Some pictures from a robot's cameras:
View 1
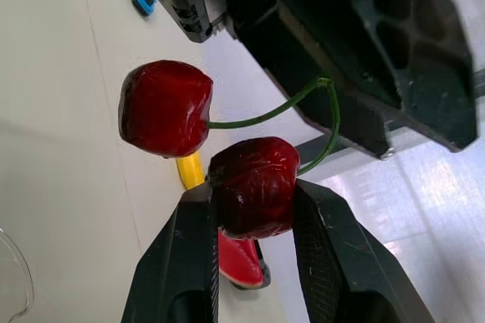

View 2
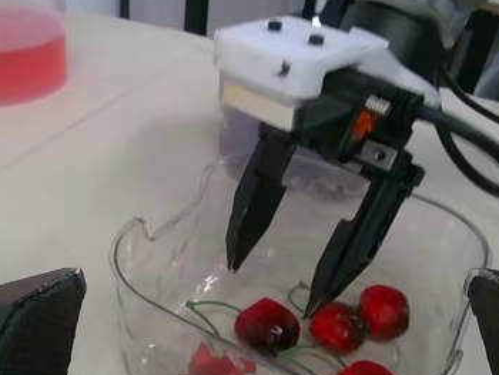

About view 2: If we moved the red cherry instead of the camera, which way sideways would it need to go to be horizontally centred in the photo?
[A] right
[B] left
[B]
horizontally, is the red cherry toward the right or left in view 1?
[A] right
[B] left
[B]
